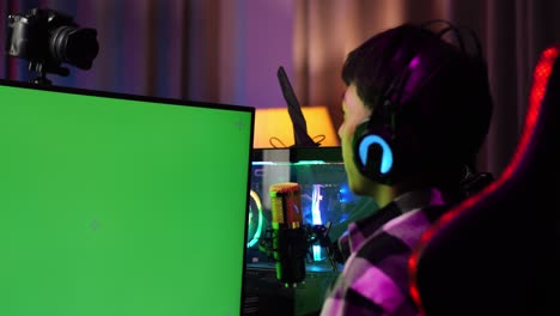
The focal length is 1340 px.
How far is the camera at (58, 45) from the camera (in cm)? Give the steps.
Edge pixels: (6, 45), (99, 45)
Actual size ≈ 15.3 cm
Size in pixels = 99 − 6 = 93 px
Distance from the camera = focal length × actual size / size in pixels = 1340 × 15.3 / 93 = 220.5 cm
